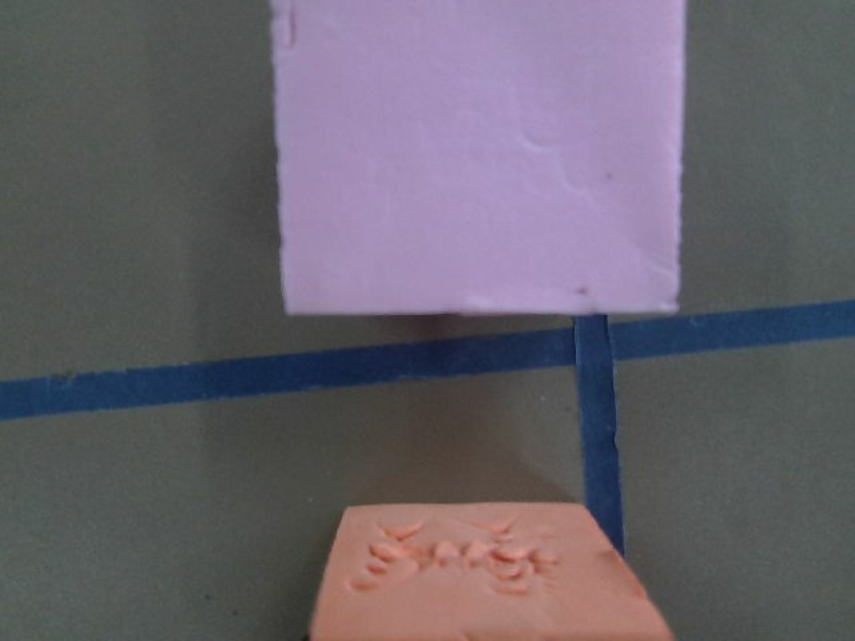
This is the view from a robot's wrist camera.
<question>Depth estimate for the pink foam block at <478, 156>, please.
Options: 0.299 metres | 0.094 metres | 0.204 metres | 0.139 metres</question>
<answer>0.094 metres</answer>
